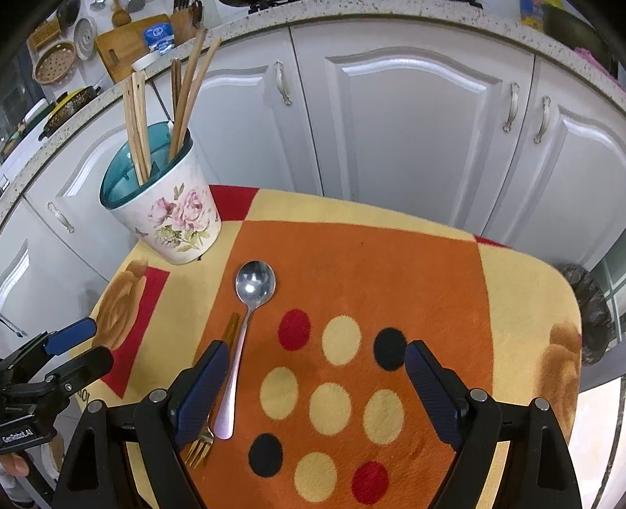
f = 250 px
Query: Given pixel x=296, y=239 and pixel x=487, y=122, return the one closer to the camera.
Result: That would be pixel x=296, y=239.
Query: For pixel x=458, y=152 and pixel x=352, y=300, how much farther from the camera is the first in m? No need to be exact.
Result: The gap is 0.21 metres.
Query: Tell me if pixel x=282, y=238 is beyond 0.6 metres from the camera.
Result: no
Query: How far back from the lens is pixel x=155, y=312 in m? No need to be exact.
Result: Its depth is about 0.23 metres.
Query: Between pixel x=487, y=122 and pixel x=296, y=239, how far is it in m? No need to be exact.
Result: Best guess: 0.42 metres.
Query: So how far away from us is pixel x=368, y=328 in this picture in m? No need to be exact.
Result: 0.19 metres from the camera.
Query: Please estimate how far pixel x=282, y=238 lies from pixel x=155, y=312. Answer in m. No need to be exact.
Result: roughly 0.17 metres
Query: Any idea how far pixel x=352, y=300 is from pixel x=458, y=152 in m? No need to be exact.
Result: 0.42 metres or so.
